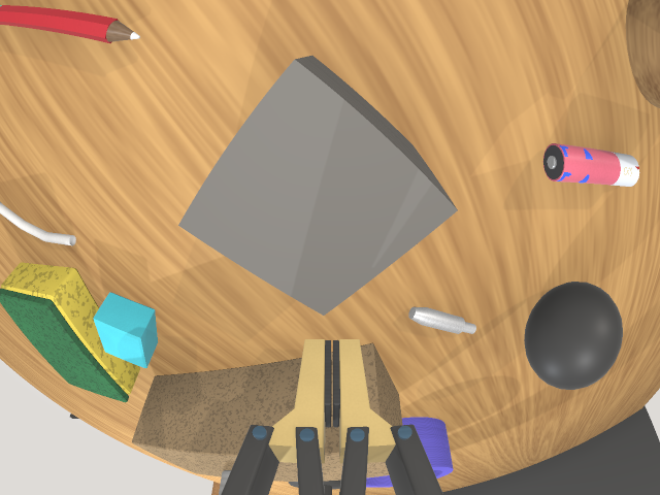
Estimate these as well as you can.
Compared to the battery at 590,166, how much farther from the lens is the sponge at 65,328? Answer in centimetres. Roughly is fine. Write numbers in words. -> four centimetres
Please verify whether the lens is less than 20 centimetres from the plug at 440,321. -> yes
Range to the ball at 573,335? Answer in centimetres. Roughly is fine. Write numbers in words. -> ten centimetres
